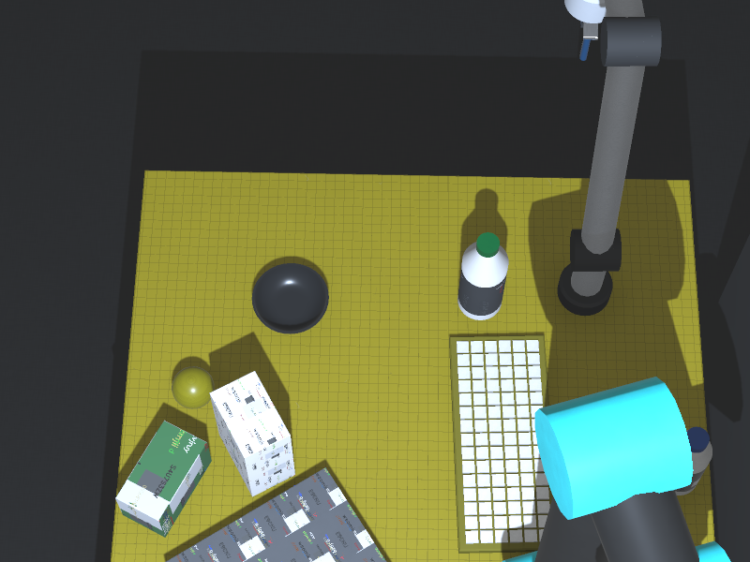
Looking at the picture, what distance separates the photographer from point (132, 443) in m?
2.22

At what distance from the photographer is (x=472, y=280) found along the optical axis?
2.19 m

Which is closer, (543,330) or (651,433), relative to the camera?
(651,433)

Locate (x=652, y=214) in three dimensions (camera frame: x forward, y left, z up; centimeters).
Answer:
(237.1, -39.4, 9.5)

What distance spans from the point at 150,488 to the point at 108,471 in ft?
3.01

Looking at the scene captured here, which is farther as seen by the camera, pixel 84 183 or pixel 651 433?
pixel 84 183

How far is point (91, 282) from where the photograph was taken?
3.17m

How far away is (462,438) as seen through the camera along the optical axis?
86.93 inches

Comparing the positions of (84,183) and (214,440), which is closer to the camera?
(214,440)

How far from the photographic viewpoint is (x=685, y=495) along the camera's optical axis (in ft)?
7.20

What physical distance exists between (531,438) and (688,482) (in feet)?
2.10

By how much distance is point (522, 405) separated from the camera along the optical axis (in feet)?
7.32

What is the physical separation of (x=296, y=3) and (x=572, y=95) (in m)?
0.60

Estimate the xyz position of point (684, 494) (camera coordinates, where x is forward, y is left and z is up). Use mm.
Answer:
(2192, -407, -280)

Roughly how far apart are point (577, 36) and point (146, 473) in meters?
1.64

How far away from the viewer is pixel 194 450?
2.14 m

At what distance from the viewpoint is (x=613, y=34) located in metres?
1.87
